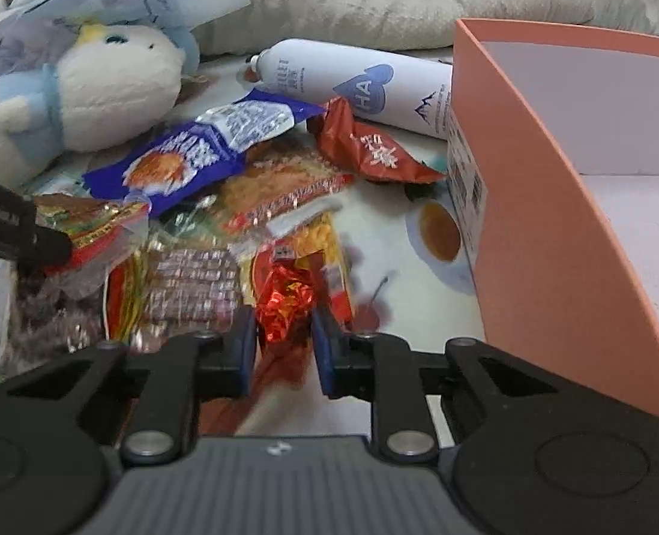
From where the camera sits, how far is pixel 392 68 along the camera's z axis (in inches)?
12.16

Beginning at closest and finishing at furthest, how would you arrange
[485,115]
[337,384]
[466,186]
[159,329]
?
[337,384]
[485,115]
[159,329]
[466,186]

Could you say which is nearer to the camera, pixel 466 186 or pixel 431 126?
pixel 466 186

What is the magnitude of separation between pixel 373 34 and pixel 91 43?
0.284m

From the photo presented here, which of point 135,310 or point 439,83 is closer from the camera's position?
point 135,310

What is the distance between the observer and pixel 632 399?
8.1 centimetres

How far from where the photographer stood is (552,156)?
0.123 meters

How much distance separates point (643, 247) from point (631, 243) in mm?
10

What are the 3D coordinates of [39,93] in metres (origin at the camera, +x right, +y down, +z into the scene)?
(-0.232, -0.135, 0.282)

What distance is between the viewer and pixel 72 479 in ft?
0.150

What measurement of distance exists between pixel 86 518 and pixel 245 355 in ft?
0.196

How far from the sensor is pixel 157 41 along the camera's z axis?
32.8 centimetres

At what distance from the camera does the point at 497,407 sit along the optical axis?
68 mm

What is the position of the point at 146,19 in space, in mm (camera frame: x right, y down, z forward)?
(-162, -221, 329)

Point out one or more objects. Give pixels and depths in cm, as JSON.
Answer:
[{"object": "shiny red wrapped snack", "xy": [286, 302], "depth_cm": 12.7}, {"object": "orange box", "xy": [545, 209], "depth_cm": 13.4}]

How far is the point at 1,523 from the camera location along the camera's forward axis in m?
0.035

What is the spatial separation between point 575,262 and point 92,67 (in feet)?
1.127

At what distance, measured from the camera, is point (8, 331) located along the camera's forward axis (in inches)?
7.73
